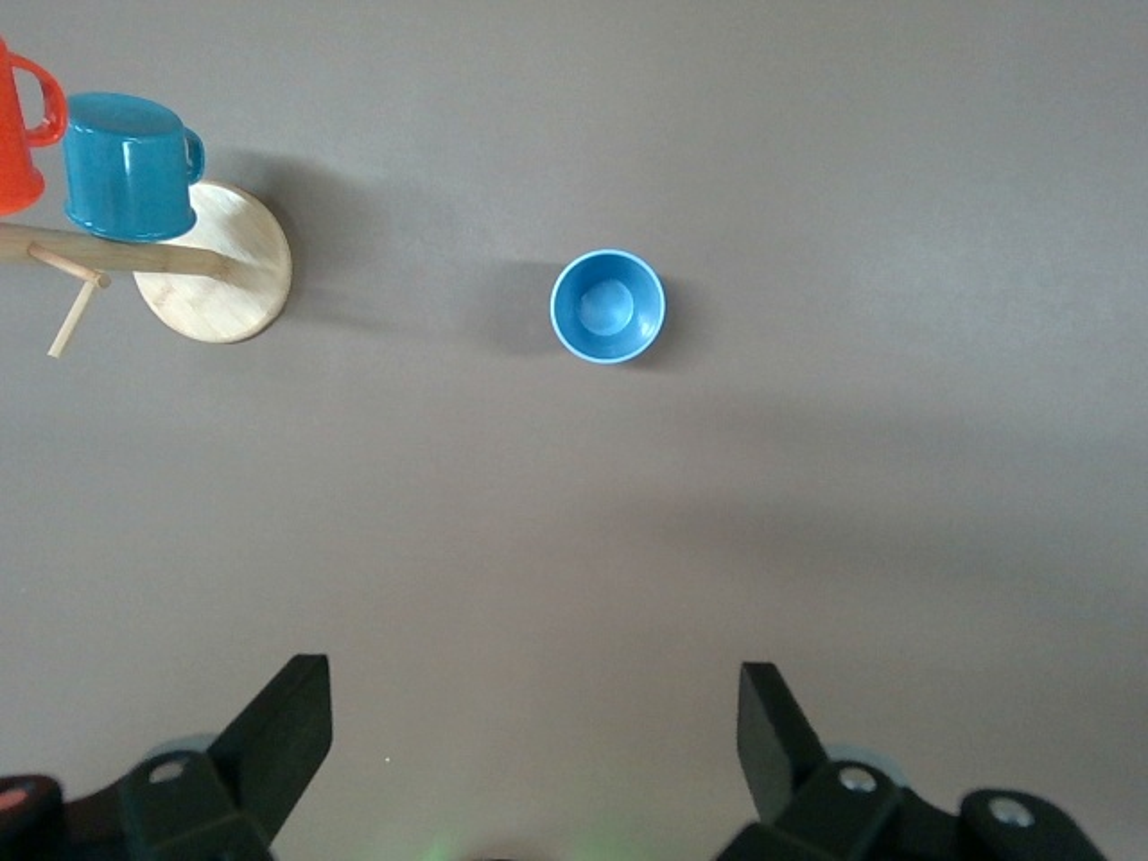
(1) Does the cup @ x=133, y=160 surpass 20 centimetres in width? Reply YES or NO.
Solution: NO
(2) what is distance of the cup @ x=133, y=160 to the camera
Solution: It's roughly 0.423 metres from the lens.
